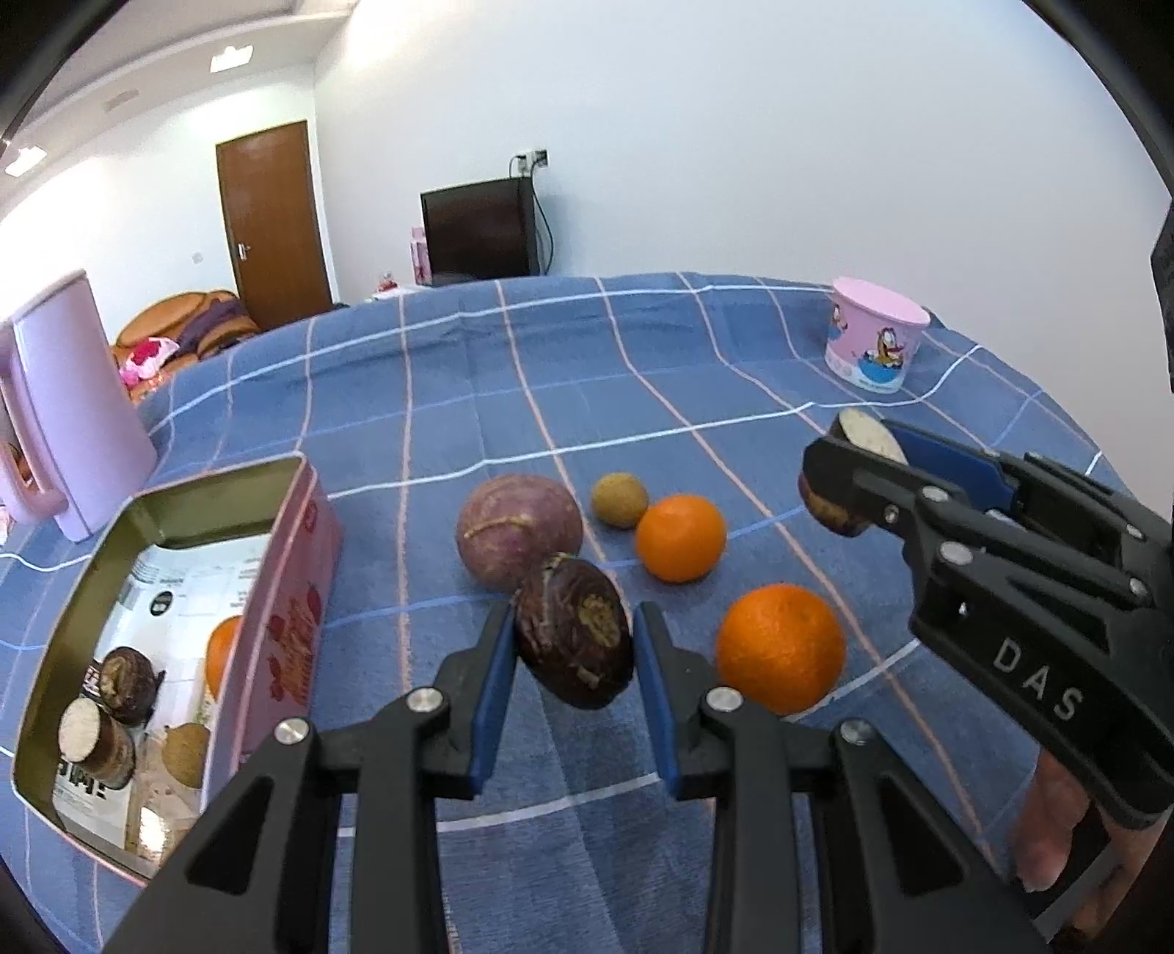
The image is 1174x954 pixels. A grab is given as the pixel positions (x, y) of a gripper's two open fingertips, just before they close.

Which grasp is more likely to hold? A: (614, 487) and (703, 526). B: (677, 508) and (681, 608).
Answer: B

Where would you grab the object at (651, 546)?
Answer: [[585, 536], [771, 557]]

